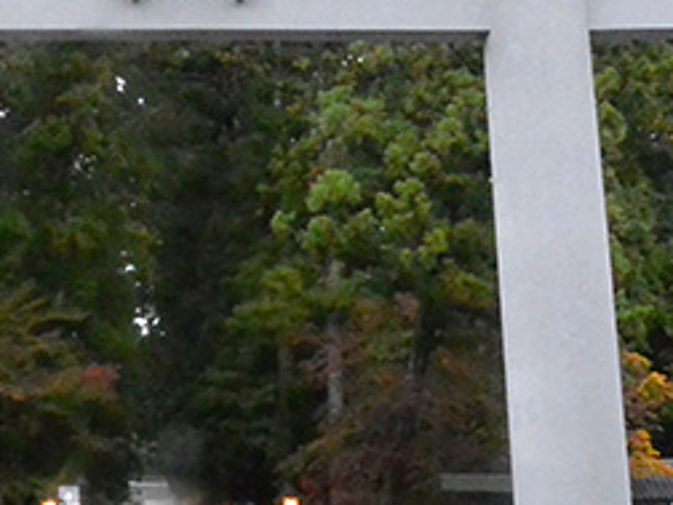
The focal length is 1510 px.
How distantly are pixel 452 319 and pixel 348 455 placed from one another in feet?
13.1

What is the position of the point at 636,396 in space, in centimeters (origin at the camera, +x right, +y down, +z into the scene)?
(632, 304, 3283)

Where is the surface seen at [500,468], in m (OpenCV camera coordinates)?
(3.67, 4.87, 34.73)

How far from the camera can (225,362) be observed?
1836 inches

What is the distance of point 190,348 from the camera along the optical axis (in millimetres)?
50400

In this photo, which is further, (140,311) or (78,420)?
(140,311)

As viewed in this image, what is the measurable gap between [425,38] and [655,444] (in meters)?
31.9

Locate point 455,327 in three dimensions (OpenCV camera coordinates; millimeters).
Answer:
(2707, 1714, 35247)

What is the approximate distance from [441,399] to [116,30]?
2376 centimetres

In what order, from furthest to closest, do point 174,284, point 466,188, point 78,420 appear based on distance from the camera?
point 174,284 → point 78,420 → point 466,188

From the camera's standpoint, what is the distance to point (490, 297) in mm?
32671

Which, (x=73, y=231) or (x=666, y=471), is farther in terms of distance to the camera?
(x=73, y=231)

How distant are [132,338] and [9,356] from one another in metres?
8.02

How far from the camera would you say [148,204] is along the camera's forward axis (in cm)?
4595

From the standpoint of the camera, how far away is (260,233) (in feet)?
149

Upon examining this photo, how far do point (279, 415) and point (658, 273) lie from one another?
12232 millimetres

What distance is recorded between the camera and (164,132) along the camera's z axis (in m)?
47.2

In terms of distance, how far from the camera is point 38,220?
4263 centimetres

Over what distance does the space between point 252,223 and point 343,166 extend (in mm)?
12603

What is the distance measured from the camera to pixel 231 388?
46339mm

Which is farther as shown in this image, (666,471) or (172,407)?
(172,407)

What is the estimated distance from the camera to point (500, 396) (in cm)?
3453

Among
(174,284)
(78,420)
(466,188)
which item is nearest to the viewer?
(466,188)
